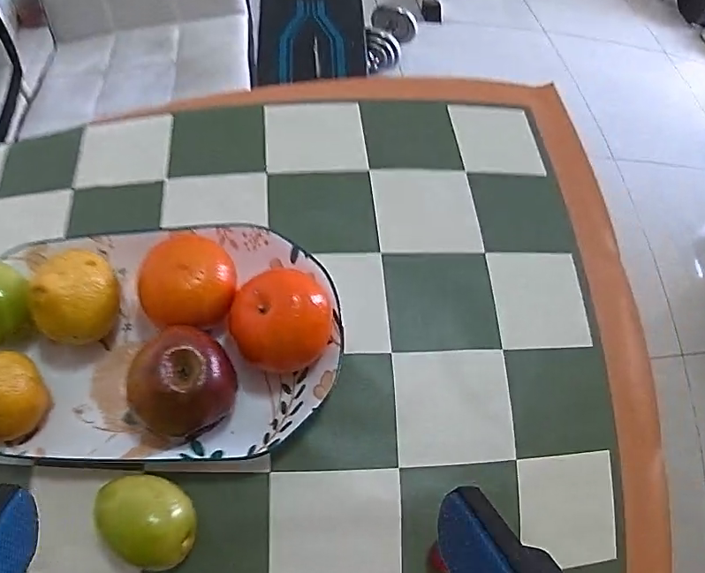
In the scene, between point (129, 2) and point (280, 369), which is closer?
point (280, 369)

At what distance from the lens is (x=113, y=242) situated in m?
0.355

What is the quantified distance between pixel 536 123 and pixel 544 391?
9.83 inches

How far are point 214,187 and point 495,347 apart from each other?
241 mm

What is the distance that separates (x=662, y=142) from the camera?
1.546 metres

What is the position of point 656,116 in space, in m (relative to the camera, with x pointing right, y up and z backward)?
(1.070, 0.589, -1.602)

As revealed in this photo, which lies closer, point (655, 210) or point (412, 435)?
point (412, 435)

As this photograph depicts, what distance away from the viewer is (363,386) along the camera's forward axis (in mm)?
351

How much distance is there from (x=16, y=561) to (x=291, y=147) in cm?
38.9

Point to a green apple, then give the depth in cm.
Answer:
(146, 521), 25.7 cm

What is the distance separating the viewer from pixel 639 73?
5.585 feet

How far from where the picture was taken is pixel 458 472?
330 millimetres

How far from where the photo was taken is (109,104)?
851 millimetres

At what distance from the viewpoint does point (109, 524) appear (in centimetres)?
25.6

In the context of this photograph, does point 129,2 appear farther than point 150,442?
Yes

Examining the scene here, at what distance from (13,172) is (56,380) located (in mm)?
214

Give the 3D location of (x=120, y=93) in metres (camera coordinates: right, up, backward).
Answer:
(-0.395, 0.356, -0.867)

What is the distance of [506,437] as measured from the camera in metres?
0.343
